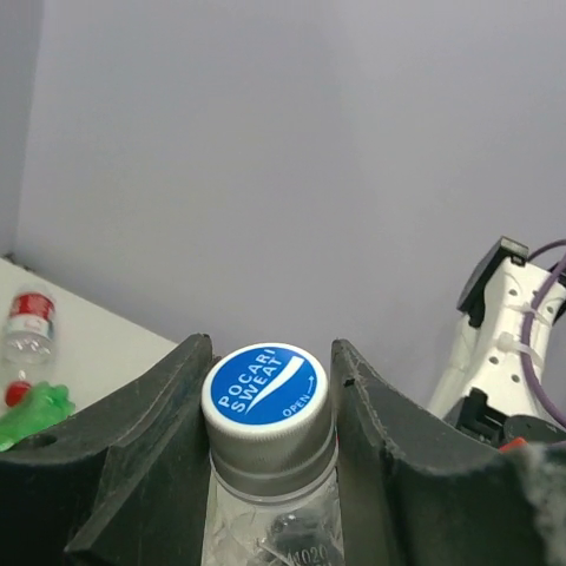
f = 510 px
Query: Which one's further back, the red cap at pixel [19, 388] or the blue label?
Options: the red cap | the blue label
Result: the red cap
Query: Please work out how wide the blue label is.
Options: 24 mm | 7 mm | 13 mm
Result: 24 mm
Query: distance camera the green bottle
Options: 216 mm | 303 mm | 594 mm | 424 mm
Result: 594 mm
